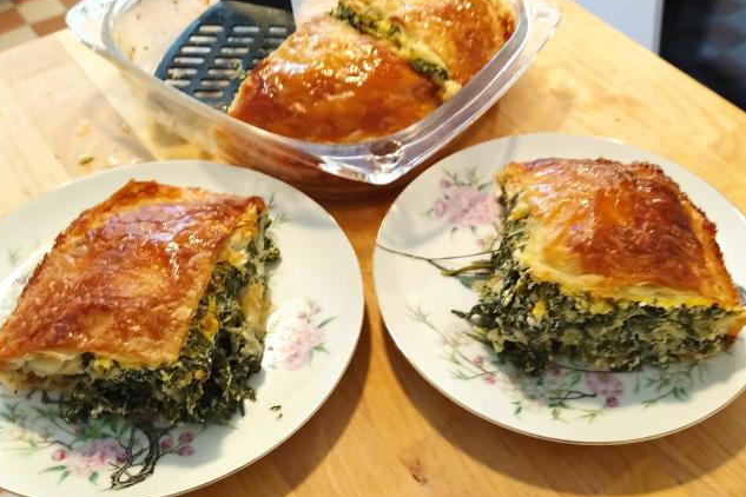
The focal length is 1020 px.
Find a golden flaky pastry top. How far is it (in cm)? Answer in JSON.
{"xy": [123, 278], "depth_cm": 42.1}
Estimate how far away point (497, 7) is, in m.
0.550
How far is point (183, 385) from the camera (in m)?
0.410
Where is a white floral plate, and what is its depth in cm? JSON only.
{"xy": [119, 448], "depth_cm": 41.6}
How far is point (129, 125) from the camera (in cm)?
57.0
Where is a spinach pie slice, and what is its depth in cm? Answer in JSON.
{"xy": [145, 309], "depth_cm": 41.0}
